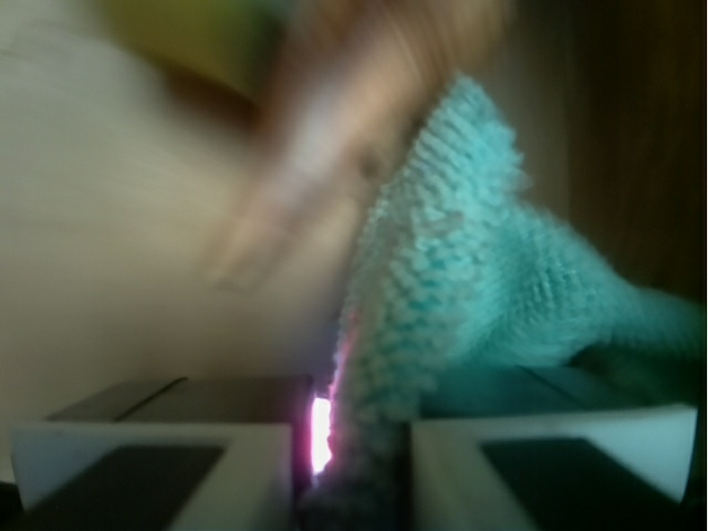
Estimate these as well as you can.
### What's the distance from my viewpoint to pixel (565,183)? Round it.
approx. 10 cm

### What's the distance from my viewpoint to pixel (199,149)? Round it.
approx. 8 cm

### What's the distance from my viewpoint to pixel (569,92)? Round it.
approx. 10 cm

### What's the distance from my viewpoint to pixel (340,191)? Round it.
approx. 8 cm

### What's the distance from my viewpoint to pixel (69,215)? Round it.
approx. 8 cm

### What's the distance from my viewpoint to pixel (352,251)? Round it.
approx. 9 cm

